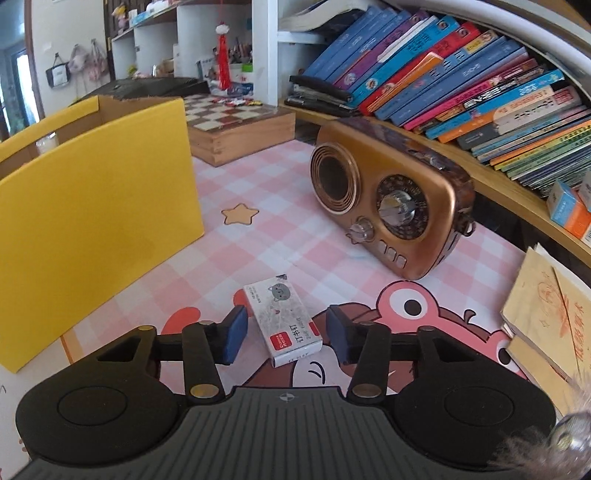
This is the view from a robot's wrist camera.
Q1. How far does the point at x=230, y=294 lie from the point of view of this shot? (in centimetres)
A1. around 18.8 centimetres

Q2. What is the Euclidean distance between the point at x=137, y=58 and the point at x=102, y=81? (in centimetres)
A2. around 156.1 centimetres

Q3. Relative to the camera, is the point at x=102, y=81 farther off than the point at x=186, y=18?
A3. yes

